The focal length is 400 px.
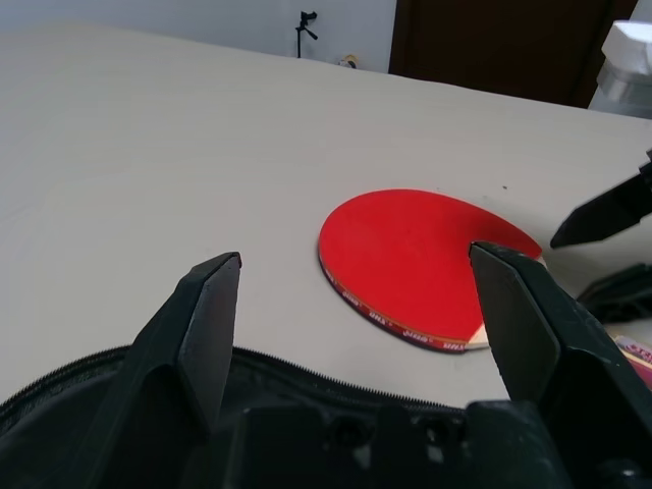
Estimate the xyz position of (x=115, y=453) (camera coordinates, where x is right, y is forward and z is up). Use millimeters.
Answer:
(-33, 62, -32)

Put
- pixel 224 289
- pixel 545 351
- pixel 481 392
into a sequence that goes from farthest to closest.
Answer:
pixel 481 392
pixel 224 289
pixel 545 351

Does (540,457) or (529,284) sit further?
(529,284)

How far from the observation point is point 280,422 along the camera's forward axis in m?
0.06

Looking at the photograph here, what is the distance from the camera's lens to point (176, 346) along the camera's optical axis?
7.9cm

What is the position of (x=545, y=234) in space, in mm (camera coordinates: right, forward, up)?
(192, 351, 11)

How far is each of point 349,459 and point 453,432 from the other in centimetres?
1.6

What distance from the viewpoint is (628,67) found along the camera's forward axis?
191 mm

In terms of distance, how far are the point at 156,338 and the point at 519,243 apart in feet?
1.01

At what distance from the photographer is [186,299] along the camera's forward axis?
9.2 centimetres

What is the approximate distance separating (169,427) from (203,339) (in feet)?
0.06

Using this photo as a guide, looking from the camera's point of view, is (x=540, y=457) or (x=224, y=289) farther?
(x=224, y=289)

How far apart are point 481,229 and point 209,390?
0.29m

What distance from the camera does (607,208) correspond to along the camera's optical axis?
0.27 meters

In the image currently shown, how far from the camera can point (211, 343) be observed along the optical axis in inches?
3.75

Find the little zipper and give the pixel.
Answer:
[307, 380]

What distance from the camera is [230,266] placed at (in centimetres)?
11.6

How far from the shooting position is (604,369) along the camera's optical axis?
0.07m
